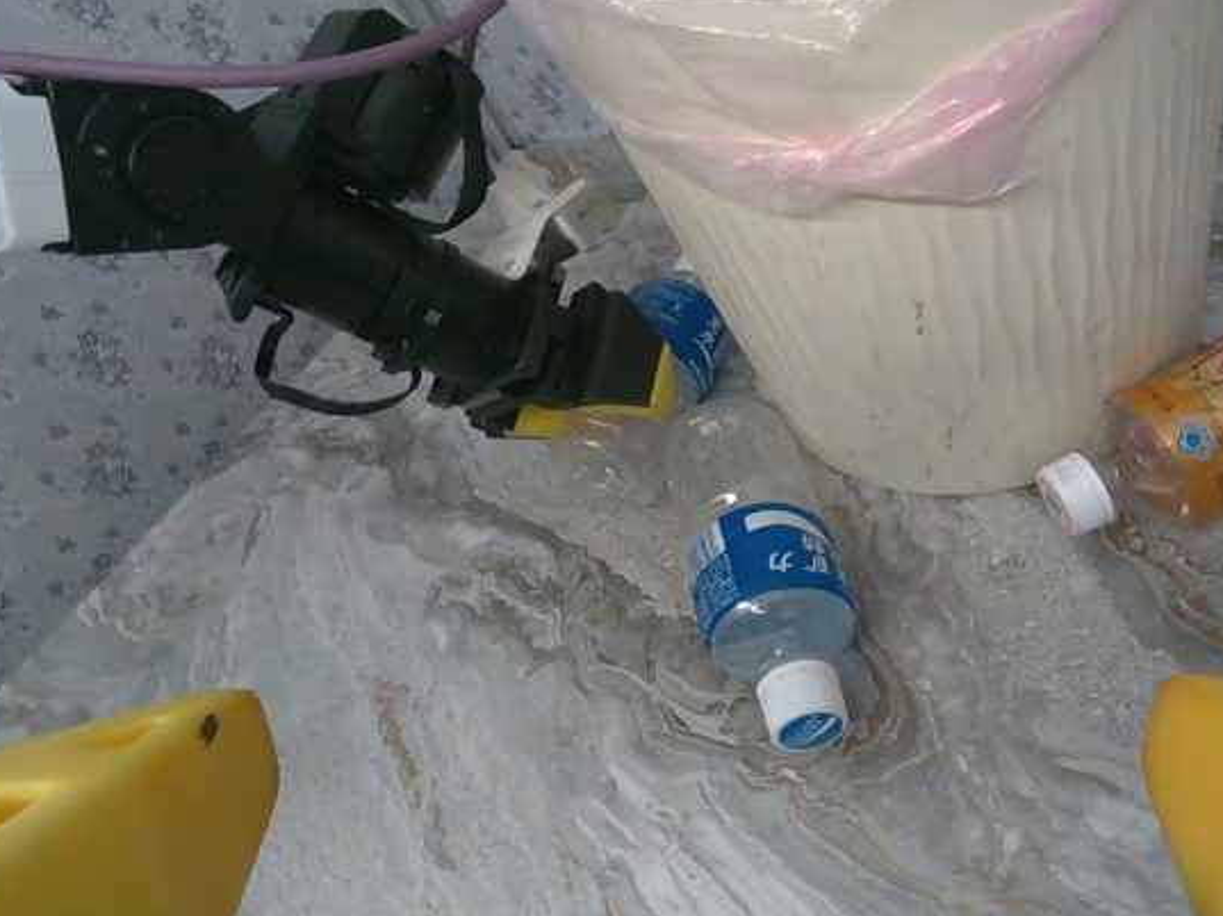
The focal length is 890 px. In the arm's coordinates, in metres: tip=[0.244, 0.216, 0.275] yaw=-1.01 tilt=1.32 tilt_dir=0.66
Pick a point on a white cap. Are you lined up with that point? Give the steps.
White cap: pixel (800, 696)
Spot straight below the gripper: below the image
Offset right in the image ≈ -0.046 m
Offset up in the image ≈ 0.126 m
Image right, in the arm's axes = (cos(yaw), sin(yaw)) = (cos(-1.01), sin(-1.01)) = (0.532, -0.847)
Image up, in the arm's axes = (-sin(yaw), cos(yaw)) = (0.847, 0.532)
Move = offset right × image right + offset up × image up = -0.046 × (0.532, -0.847) + 0.126 × (0.847, 0.532) = (0.082, 0.106) m
Goal = tip + move = (0.244, 0.216) + (0.082, 0.106) = (0.326, 0.322) m
Distance to move = √(0.082² + 0.106²) = 0.134 m
Lined up (within 0.02 m)? 0.134 ≥ 0.02, so no
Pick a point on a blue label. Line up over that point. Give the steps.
Blue label: pixel (766, 548)
Spot straight below the gripper: below the image
Offset right in the image ≈ -0.047 m
Offset up in the image ≈ 0.179 m
Image right, in the arm's axes = (cos(yaw), sin(yaw)) = (cos(-1.01), sin(-1.01)) = (0.532, -0.847)
Image up, in the arm's axes = (-sin(yaw), cos(yaw)) = (0.847, 0.532)
Move = offset right × image right + offset up × image up = -0.047 × (0.532, -0.847) + 0.179 × (0.847, 0.532) = (0.127, 0.135) m
Goal = tip + move = (0.244, 0.216) + (0.127, 0.135) = (0.371, 0.351) m
Distance to move = √(0.127² + 0.135²) = 0.185 m
Lined up before moving (within 0.02 m)? 0.185 ≥ 0.02, so no
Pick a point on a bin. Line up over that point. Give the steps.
Bin: pixel (907, 83)
Spot straight below the gripper: below the image
Offset right in the image ≈ 0.051 m
Offset up in the image ≈ 0.192 m
Image right, in the arm's axes = (cos(yaw), sin(yaw)) = (cos(-1.01), sin(-1.01)) = (0.532, -0.847)
Image up, in the arm's axes = (-sin(yaw), cos(yaw)) = (0.847, 0.532)
Move = offset right × image right + offset up × image up = 0.051 × (0.532, -0.847) + 0.192 × (0.847, 0.532) = (0.190, 0.059) m
Goal = tip + move = (0.244, 0.216) + (0.190, 0.059) = (0.434, 0.275) m
Distance to move = √(0.190² + 0.059²) = 0.199 m
Lined up before moving (within 0.02 m)? 0.199 ≥ 0.02, so no
